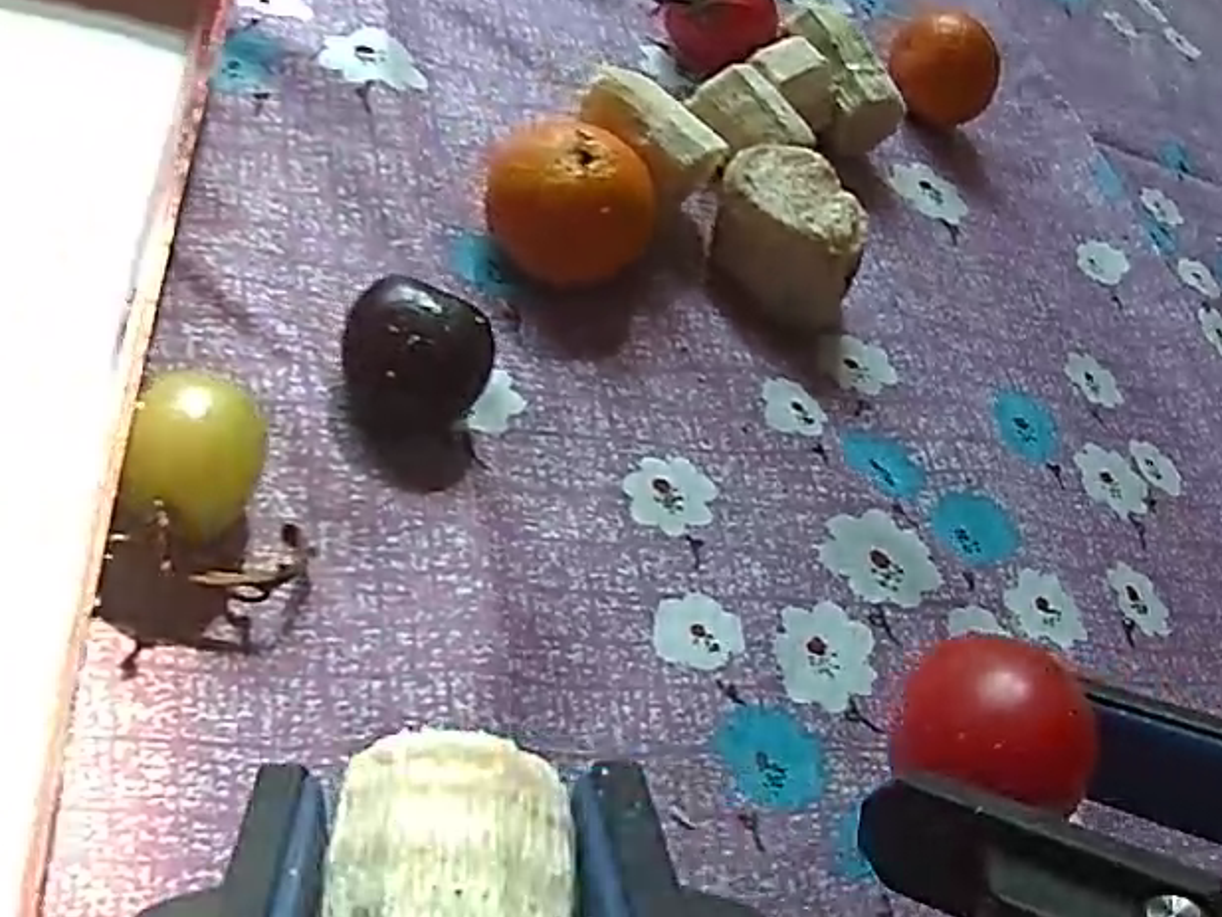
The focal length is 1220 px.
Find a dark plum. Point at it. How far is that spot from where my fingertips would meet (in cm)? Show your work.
Where the fingertips would meet: pixel (438, 800), depth ≈ 13.1 cm
Dark plum: pixel (416, 353), depth ≈ 21.4 cm
Ahead = object depth − fingertip depth = 21.4 − 13.1 = 8.3 cm
Right of the fingertips ≈ -0.4 cm
Down from the fingertips ≈ -5.8 cm
Straight-line distance = √(ahead² + right² + down²) = √(8.3² + (-0.4)² + (-5.8)²) = 10.1 cm
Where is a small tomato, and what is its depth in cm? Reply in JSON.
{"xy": [719, 16], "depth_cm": 30.3}
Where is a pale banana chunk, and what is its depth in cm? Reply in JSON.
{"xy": [452, 878], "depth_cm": 10.3}
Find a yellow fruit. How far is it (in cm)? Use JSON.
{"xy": [195, 452], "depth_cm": 19.1}
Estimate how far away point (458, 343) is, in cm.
21.8
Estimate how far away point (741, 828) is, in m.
0.20
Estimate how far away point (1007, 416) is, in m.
0.28
